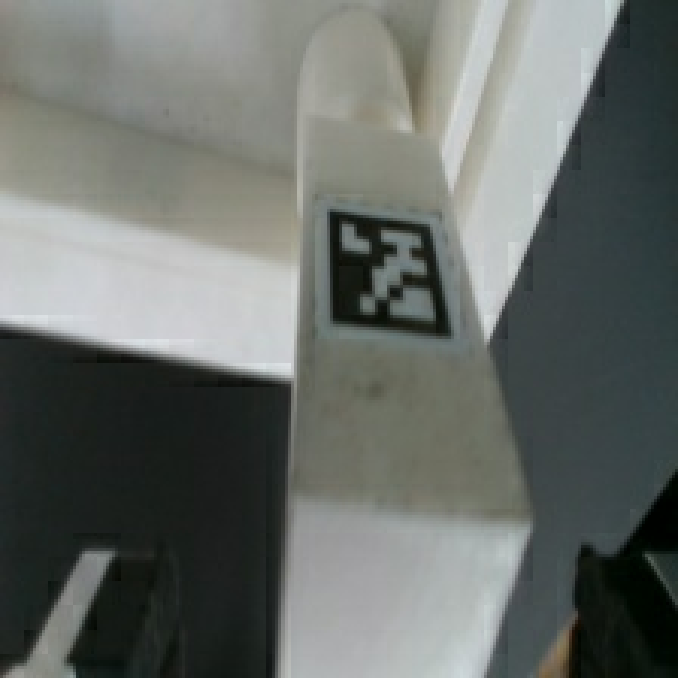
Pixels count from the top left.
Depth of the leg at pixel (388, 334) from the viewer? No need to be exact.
75 mm
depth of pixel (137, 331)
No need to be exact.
142 mm
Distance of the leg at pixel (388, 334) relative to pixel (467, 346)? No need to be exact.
13 mm
